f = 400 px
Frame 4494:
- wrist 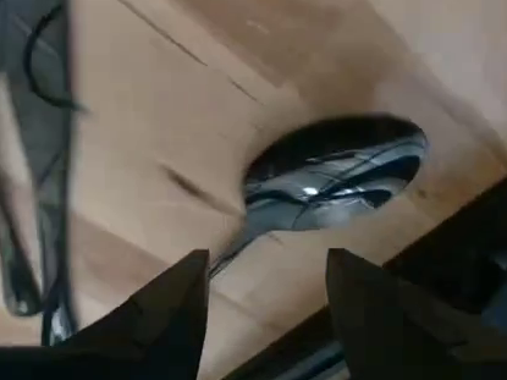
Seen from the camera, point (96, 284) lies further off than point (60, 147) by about 4.2 centimetres.
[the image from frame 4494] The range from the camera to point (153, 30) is 12.2 centimetres.
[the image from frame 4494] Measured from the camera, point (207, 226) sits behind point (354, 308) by 7.8 centimetres.
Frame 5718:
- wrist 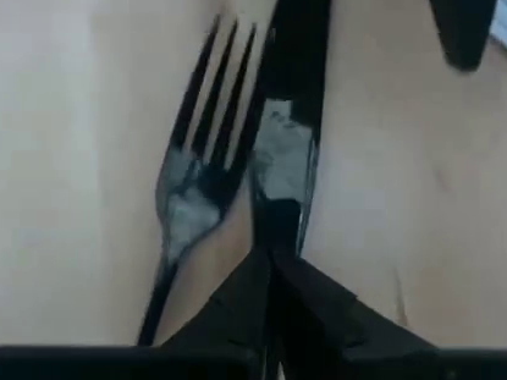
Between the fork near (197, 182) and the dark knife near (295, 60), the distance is 4.8 centimetres.
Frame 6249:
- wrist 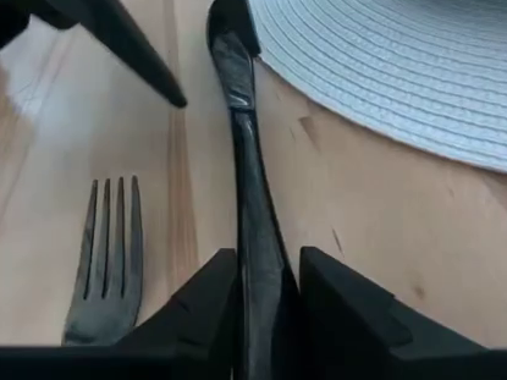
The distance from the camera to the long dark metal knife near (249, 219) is 10.9 centimetres.
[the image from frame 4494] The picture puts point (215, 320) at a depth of 20.0 centimetres.
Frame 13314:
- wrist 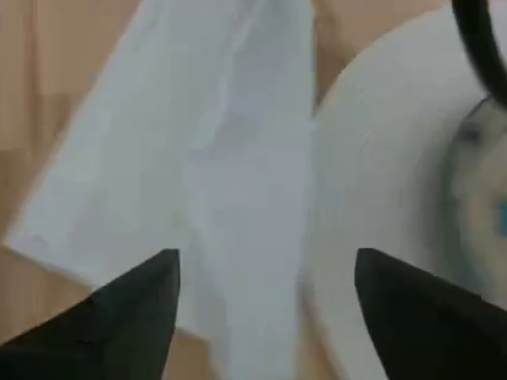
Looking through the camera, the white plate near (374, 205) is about 24.5 centimetres away.
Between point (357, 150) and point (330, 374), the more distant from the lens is point (357, 150).
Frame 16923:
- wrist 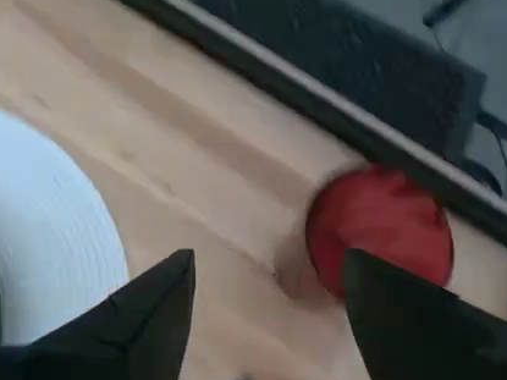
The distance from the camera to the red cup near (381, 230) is 23.1 centimetres.
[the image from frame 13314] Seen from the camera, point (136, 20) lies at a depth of 27.9 centimetres.
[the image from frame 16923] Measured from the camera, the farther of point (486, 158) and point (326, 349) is point (486, 158).
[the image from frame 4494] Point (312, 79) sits 13.2 centimetres from the camera.
